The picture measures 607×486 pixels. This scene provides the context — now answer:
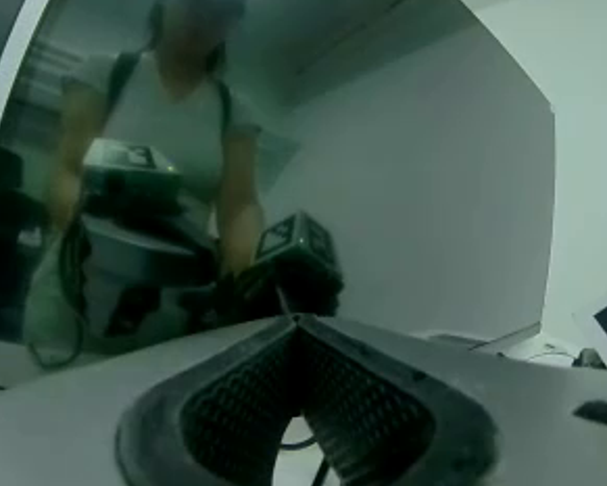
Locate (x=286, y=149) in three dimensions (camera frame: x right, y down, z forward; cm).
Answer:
(-0.9, -5.1, 16.7)

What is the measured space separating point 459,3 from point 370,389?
34.6 centimetres

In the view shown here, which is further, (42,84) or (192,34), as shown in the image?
(192,34)

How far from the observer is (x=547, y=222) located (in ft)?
1.374

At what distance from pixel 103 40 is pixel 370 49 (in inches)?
6.54

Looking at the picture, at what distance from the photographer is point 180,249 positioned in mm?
138

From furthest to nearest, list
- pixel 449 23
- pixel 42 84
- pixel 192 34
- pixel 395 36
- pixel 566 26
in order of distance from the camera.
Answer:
pixel 566 26 > pixel 449 23 > pixel 395 36 > pixel 192 34 > pixel 42 84

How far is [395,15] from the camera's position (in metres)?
0.193

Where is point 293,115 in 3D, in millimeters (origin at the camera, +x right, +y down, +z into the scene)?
(-6, -70, 165)

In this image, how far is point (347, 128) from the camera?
188 mm

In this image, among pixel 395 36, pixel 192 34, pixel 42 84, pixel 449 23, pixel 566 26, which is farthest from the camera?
pixel 566 26

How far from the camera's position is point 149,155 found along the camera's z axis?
0.399ft

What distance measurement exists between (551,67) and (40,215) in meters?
2.078

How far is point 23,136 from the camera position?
3.71 inches

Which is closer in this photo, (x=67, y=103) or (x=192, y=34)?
(x=67, y=103)

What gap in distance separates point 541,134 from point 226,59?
0.467 m

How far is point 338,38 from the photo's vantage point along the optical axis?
0.555 feet

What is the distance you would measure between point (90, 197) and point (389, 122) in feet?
0.621

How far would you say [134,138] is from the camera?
117 mm

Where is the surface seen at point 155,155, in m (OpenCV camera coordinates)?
(-0.064, -0.036, 0.123)

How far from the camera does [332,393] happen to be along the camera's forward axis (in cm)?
9.7

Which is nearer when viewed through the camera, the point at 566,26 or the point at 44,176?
the point at 44,176
